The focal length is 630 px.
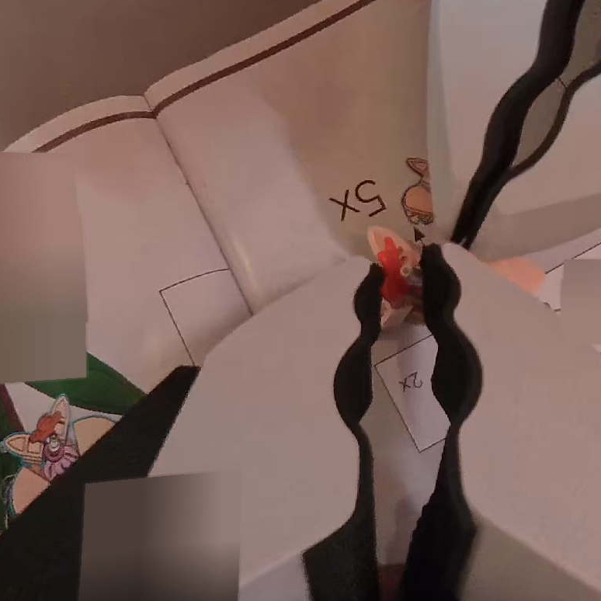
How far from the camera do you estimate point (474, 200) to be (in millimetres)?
120

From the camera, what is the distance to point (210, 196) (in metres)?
0.177

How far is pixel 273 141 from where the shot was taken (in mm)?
175

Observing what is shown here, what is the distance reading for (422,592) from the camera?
0.476 ft

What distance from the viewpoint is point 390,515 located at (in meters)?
0.152

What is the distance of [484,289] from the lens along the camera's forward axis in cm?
10.8

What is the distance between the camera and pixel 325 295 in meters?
0.111

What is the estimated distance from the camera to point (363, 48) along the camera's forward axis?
0.173 metres
